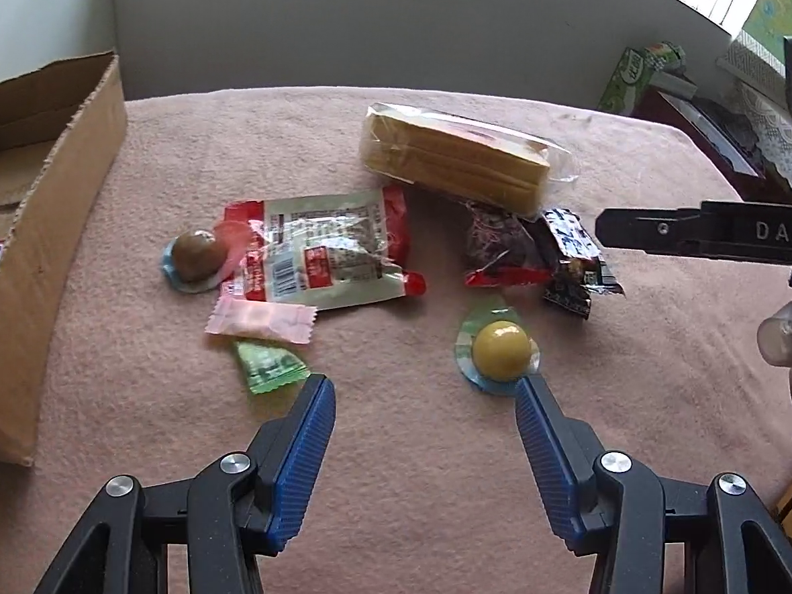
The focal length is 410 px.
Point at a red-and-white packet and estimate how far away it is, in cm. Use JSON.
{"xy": [338, 250], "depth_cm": 19.7}
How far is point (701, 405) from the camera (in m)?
0.198
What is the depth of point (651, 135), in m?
0.436
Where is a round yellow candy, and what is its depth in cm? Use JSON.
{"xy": [499, 350], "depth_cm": 17.7}
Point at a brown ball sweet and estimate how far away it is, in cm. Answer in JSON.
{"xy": [200, 252], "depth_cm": 17.7}
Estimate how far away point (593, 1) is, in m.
0.713
